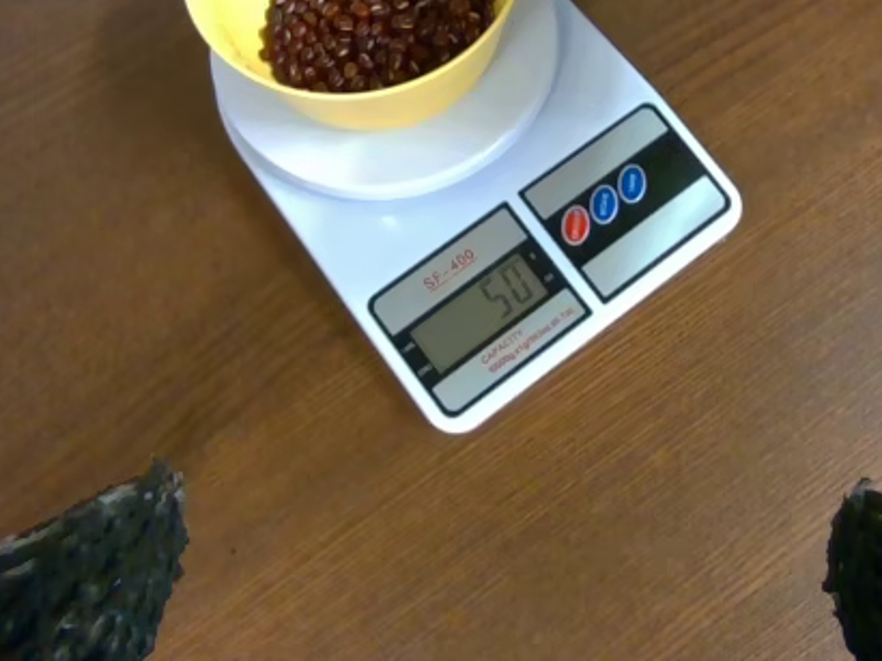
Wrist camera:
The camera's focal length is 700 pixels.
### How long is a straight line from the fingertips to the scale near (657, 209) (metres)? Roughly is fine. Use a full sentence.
The scale near (657, 209) lies roughly 0.20 m from the fingertips.

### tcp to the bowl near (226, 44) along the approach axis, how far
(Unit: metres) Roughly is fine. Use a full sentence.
Only counting the approach direction, the bowl near (226, 44) is forward of the fingertip plane by 0.20 m.

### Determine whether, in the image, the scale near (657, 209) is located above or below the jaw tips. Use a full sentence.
The scale near (657, 209) appears above the jaw tips in the image.

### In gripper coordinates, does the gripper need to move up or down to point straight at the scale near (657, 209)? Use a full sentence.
To aim directly at the scale near (657, 209), the end effector must shift, in its own frame, down.

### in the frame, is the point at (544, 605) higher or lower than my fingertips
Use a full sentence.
In the frame, the point at (544, 605) appears lower than the fingertips.

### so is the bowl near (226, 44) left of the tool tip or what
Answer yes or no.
Yes.

